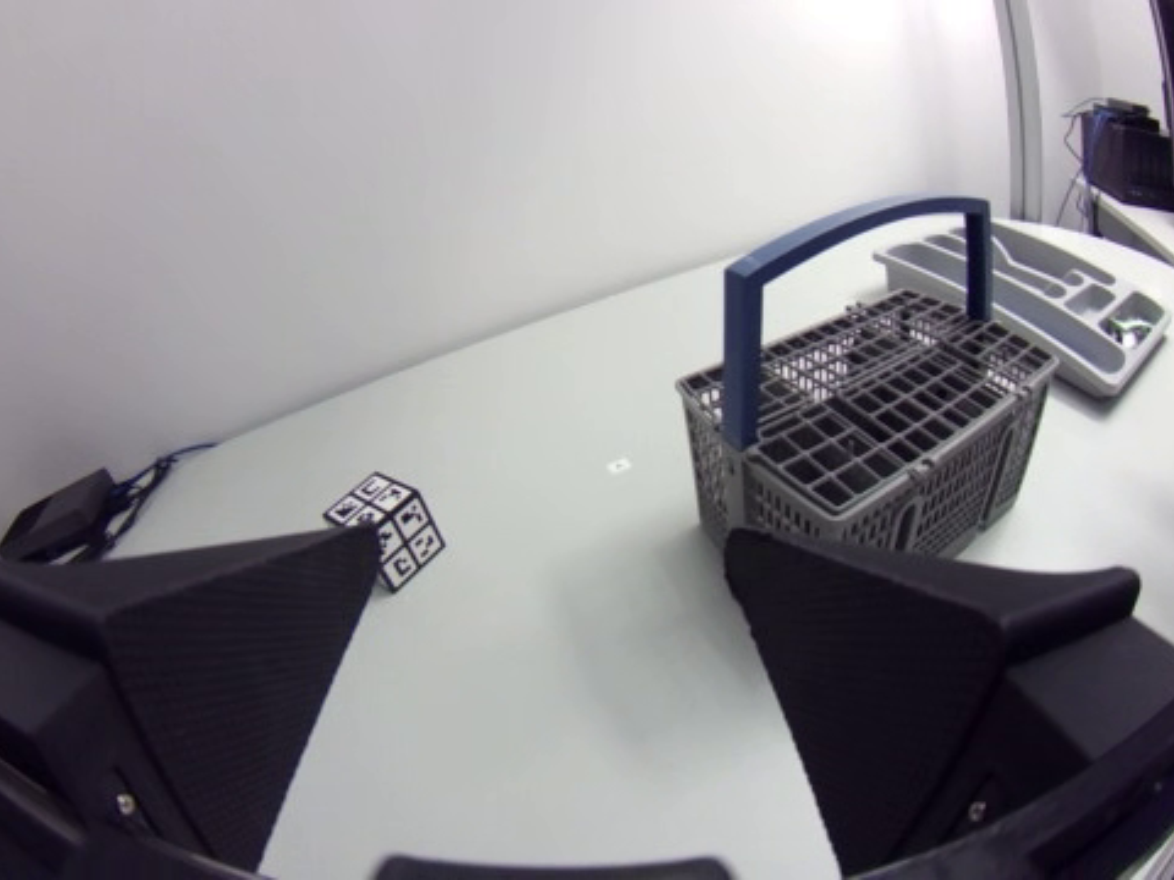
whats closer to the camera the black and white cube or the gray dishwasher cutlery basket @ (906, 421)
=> gray dishwasher cutlery basket
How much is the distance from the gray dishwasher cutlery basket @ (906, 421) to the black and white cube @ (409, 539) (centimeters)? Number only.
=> 34.3
